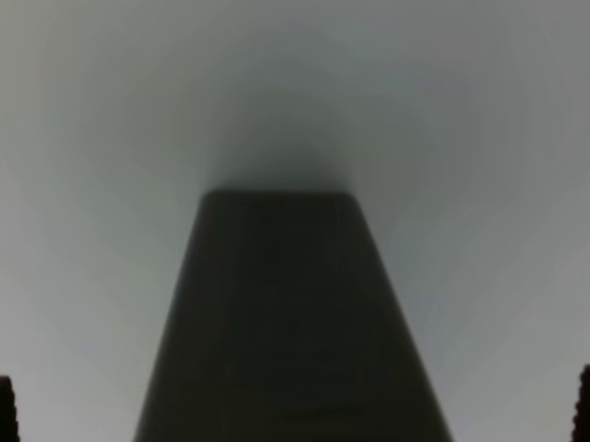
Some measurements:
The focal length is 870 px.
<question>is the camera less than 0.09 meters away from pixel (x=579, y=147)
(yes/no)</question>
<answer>No</answer>
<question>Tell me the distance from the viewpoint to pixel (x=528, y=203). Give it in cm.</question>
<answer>Approximately 17.0 centimeters.</answer>
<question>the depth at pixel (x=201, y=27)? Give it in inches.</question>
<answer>It's about 6.2 inches away.</answer>
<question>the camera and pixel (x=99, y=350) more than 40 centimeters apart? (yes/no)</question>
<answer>No</answer>
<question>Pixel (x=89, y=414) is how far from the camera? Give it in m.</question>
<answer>I'd say 0.180 meters.</answer>
